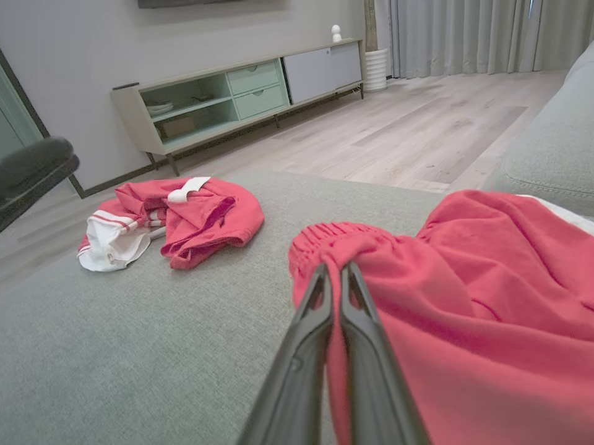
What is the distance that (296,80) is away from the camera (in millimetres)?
2299

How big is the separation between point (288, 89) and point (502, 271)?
2.366 meters

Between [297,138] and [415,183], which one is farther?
[297,138]

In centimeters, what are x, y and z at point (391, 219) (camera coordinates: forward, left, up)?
(31.4, -10.0, 0.4)

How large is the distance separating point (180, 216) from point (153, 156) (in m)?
1.985

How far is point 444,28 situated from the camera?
3022mm

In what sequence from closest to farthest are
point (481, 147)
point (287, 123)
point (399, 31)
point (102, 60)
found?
point (481, 147), point (102, 60), point (287, 123), point (399, 31)

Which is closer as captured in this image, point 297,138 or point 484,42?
point 297,138

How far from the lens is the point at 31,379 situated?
24.1 cm

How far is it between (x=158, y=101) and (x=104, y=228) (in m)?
1.944

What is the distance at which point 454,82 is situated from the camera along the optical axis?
2.778m

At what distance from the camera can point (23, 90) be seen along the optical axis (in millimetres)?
1681

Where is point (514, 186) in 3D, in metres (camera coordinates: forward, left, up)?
(0.419, -0.321, 0.054)

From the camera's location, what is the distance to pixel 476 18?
279.1 centimetres

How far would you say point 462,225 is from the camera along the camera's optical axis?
18.0 centimetres

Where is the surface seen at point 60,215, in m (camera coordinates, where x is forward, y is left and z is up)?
(1.800, 1.289, 0.035)

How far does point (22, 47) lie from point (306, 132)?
5.070 ft

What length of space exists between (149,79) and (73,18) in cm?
43.7

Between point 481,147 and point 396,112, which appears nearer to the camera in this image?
point 481,147

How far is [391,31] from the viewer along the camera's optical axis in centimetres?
340.1

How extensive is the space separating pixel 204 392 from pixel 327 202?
0.254 metres

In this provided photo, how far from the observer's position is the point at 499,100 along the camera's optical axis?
1998mm

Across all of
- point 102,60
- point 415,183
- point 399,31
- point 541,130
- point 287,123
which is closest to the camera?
point 541,130
